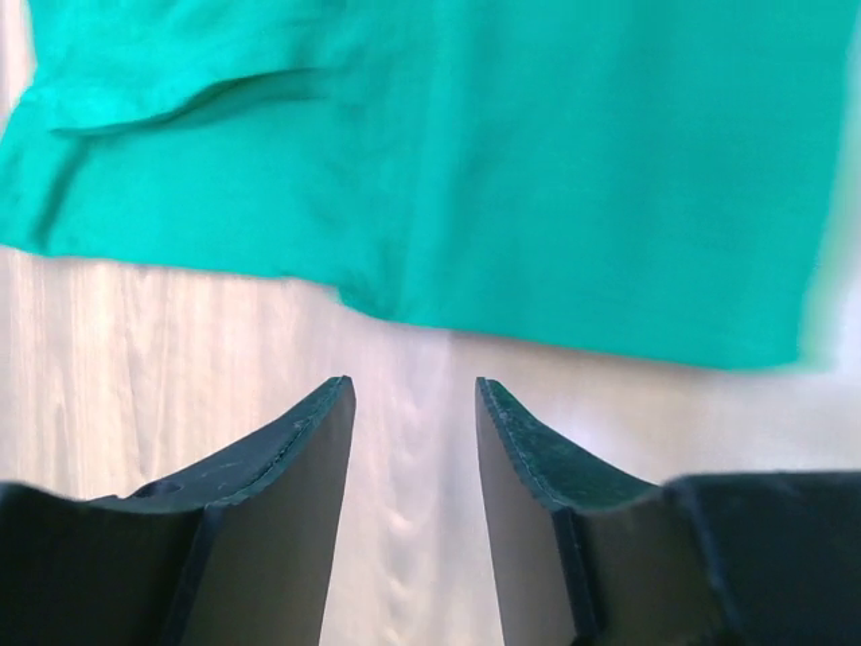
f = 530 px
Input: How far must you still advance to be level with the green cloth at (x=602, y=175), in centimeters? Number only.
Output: 8.4
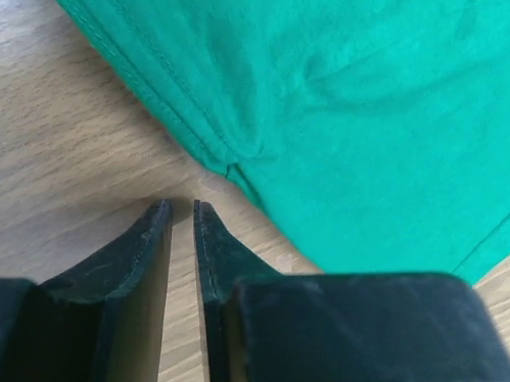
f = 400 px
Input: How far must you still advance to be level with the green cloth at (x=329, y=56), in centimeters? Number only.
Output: 3.3
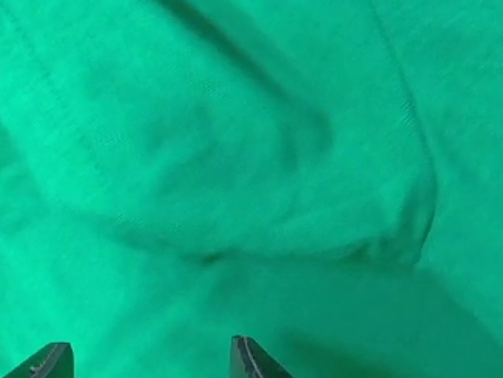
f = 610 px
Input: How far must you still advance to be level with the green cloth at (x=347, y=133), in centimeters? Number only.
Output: 2.8
